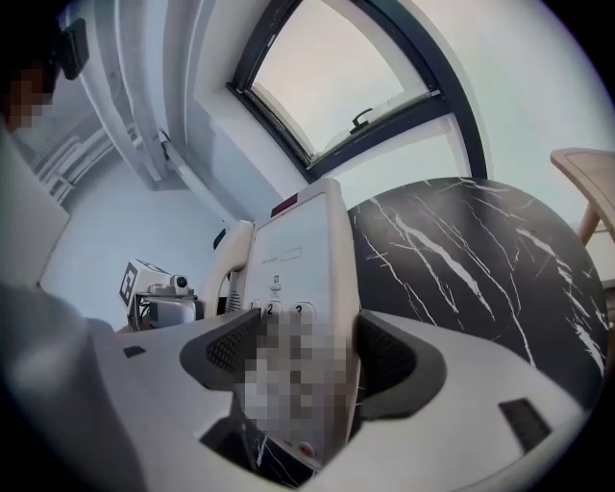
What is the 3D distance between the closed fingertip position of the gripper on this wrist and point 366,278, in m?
0.219

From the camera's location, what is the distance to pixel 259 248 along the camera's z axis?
0.119 meters

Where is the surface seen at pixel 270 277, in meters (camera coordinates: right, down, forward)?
(-0.028, 0.026, 0.104)

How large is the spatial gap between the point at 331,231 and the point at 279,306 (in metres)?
0.060

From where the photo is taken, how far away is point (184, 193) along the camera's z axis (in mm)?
1289

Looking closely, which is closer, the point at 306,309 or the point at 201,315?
the point at 306,309

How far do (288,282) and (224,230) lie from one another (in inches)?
59.97

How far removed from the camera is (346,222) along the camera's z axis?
94mm

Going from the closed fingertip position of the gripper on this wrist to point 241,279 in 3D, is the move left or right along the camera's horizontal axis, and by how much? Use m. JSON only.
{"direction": "left", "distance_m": 0.053}

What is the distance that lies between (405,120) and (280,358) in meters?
0.811

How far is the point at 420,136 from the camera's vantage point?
0.470 m

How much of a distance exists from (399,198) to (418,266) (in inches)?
10.35

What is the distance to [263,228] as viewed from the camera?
0.125m

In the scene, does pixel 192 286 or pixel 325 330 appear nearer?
pixel 325 330

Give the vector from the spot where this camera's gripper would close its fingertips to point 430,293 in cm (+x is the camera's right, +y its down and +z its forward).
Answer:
(19.3, 2.5, 7.0)

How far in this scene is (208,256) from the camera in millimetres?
1408

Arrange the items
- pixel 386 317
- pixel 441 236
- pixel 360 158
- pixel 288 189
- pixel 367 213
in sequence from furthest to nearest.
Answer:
pixel 288 189
pixel 360 158
pixel 367 213
pixel 441 236
pixel 386 317

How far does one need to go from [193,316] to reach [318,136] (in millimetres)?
1011

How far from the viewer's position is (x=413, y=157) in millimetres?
559

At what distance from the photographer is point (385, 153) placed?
62.8cm

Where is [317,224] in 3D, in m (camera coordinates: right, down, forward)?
(0.006, -0.012, 0.096)

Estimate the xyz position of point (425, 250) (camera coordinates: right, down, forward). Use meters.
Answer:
(0.219, 0.015, 0.231)

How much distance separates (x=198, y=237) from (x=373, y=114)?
1.818 meters

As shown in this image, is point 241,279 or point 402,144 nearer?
point 241,279

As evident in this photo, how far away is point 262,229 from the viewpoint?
125mm

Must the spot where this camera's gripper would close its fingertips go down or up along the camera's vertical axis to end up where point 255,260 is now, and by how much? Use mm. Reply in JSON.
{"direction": "up", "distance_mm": 37}

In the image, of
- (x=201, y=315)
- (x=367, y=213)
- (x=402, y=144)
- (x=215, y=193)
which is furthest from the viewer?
(x=215, y=193)
